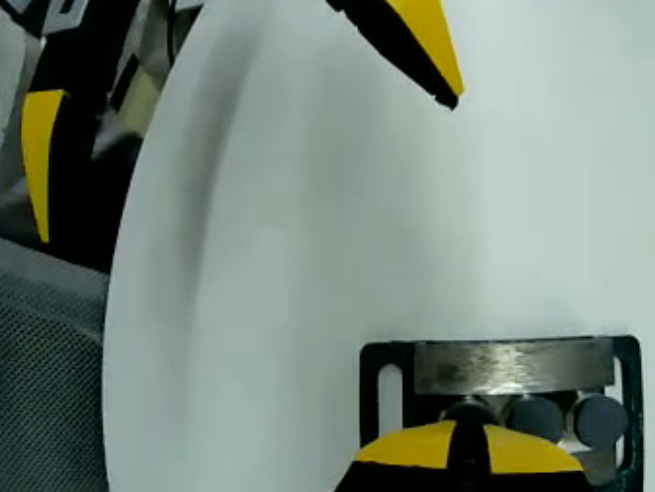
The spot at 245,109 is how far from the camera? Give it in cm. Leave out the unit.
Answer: 26.6
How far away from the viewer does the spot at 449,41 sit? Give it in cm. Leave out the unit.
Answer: 10.7
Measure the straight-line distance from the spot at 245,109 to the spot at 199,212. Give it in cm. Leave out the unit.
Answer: 7.5
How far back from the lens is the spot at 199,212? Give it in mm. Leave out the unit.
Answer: 251
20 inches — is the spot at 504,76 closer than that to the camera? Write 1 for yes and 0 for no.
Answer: 1
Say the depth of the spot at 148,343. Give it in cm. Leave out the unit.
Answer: 23.7
